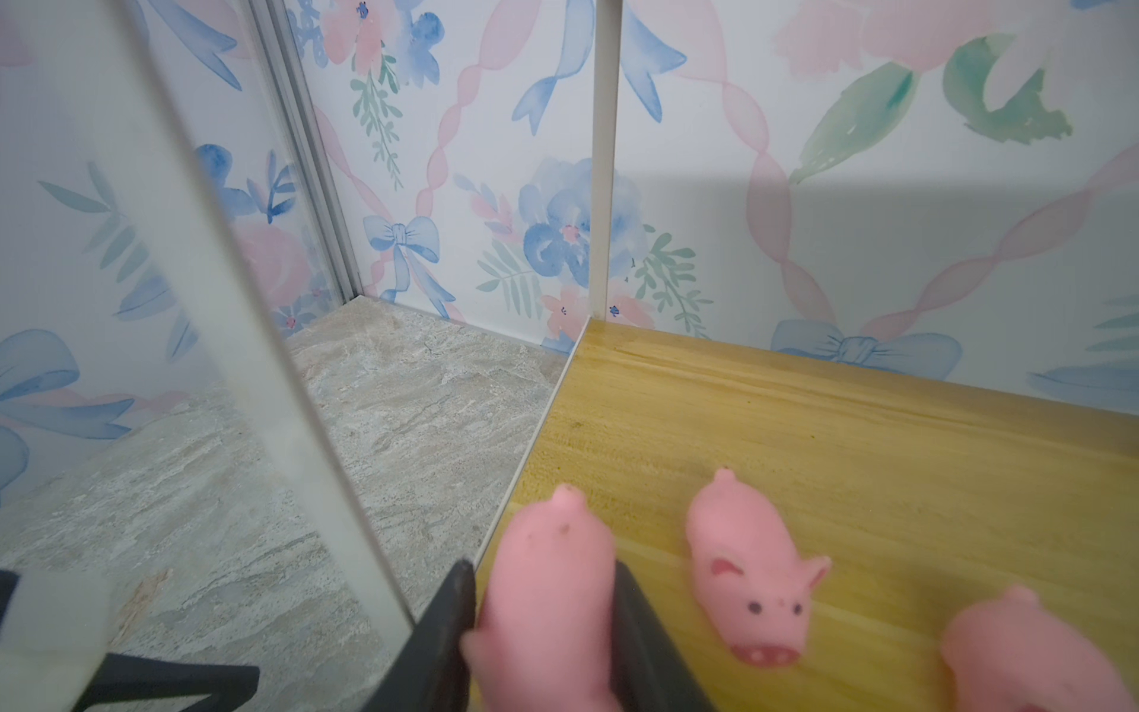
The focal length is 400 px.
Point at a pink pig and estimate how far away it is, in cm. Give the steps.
Location: (753, 577)
Edges: (708, 616), (788, 533)
Apparent span = √((788 - 708)² + (616 - 533)²) = 115 px
True span ≈ 3.3 cm
Distance from the camera = focal length · true span / apparent span = 400 · 3.3 / 115 = 11.5 cm
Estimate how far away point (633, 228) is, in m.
0.429
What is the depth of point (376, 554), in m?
0.068
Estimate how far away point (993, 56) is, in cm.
26.6
